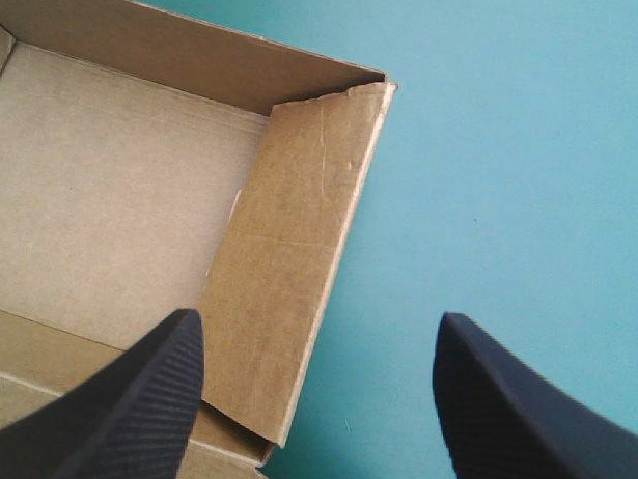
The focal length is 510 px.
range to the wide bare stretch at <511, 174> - 35 cm
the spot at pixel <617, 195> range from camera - 35 cm
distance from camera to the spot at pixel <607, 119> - 36 cm
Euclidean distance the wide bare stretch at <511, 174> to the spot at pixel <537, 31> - 11 cm
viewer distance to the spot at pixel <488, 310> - 34 cm
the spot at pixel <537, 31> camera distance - 37 cm
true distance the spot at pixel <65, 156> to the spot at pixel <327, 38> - 20 cm
